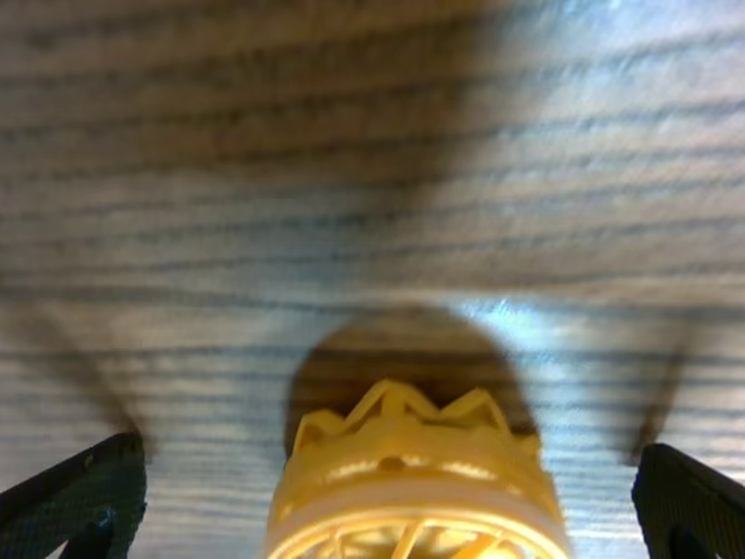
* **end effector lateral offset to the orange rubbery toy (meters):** right by 0.004
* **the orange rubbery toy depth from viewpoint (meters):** 0.070
